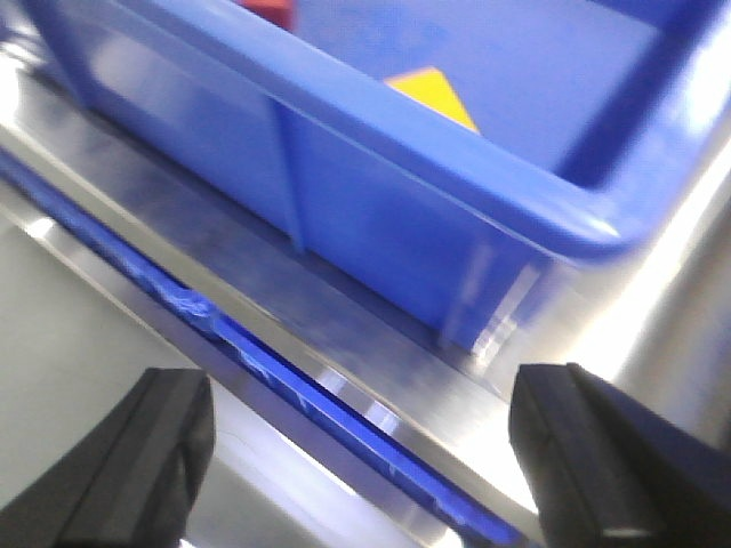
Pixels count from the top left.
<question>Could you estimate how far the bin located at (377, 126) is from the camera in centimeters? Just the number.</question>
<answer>18</answer>
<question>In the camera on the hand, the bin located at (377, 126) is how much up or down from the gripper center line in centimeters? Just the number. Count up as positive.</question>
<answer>5</answer>
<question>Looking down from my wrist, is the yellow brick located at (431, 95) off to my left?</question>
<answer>Nope</answer>
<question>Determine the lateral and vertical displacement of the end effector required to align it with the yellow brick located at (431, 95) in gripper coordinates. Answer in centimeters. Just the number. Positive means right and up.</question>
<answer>(4, 4)</answer>
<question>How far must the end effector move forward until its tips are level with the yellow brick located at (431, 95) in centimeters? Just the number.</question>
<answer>27</answer>
